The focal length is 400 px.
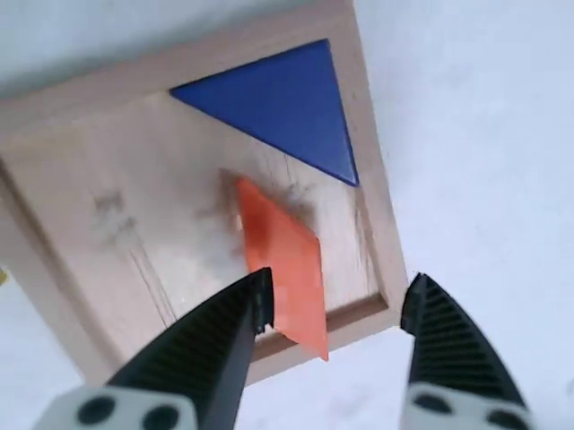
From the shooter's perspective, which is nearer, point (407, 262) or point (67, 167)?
point (67, 167)

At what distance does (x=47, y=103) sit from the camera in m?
0.110

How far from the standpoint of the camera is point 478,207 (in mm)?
176

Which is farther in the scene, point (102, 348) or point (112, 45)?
point (102, 348)

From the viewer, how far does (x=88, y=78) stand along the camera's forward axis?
0.359 ft

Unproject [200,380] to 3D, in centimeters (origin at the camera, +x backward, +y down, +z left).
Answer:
(-8.3, 3.4, 2.0)

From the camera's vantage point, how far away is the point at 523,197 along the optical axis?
18.1cm

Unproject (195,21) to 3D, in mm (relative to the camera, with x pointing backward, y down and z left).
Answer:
(-117, -56, 29)

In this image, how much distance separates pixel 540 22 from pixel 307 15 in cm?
9.4

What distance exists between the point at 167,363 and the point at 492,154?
0.146 metres

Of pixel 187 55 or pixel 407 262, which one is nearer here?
pixel 187 55

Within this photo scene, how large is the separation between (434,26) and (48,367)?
0.601 ft

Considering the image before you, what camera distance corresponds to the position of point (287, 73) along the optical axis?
12.2 cm

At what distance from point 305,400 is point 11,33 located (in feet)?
0.592

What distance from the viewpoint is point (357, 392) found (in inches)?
7.91

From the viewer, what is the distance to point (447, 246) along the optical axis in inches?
7.07

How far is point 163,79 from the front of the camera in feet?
0.381
